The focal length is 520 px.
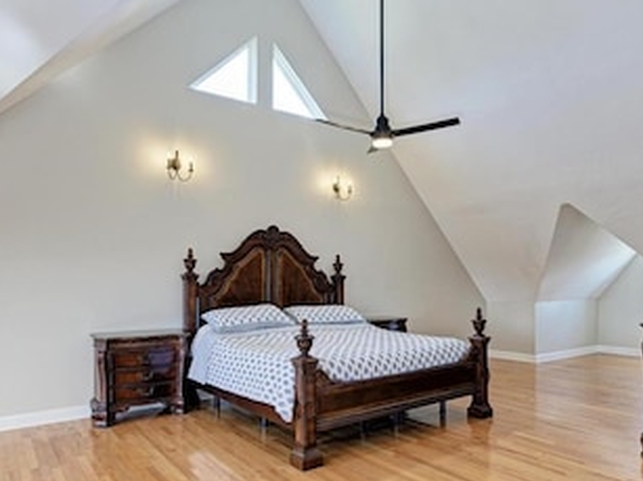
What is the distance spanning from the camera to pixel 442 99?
5650mm

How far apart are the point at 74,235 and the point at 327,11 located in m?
3.62

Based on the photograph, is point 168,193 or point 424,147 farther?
point 424,147

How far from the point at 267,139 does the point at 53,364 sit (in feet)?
9.93

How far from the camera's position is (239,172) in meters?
5.53

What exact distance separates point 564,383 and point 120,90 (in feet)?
17.8

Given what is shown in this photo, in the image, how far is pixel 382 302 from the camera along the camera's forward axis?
258 inches

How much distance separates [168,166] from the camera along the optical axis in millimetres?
5079

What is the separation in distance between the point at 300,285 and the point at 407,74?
8.56 ft

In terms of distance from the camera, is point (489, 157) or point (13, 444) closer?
point (13, 444)

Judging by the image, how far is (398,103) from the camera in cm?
617

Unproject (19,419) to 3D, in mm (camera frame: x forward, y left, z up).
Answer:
(4169, 2395, -1451)

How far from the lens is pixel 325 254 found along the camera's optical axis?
20.0 feet

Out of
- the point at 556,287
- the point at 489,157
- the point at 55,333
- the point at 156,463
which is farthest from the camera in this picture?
the point at 556,287

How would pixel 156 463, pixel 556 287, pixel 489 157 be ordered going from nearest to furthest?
1. pixel 156 463
2. pixel 489 157
3. pixel 556 287

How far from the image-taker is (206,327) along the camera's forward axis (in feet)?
15.5

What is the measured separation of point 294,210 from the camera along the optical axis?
19.3 ft

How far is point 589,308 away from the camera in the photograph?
25.4 feet

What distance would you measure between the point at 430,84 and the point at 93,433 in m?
4.63

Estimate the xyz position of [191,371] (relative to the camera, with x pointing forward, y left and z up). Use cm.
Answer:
(463, 115, -120)

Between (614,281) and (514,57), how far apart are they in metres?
4.55

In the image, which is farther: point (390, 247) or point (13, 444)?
point (390, 247)

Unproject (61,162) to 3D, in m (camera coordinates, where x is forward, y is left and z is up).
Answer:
(4.58, 2.18, 0.64)
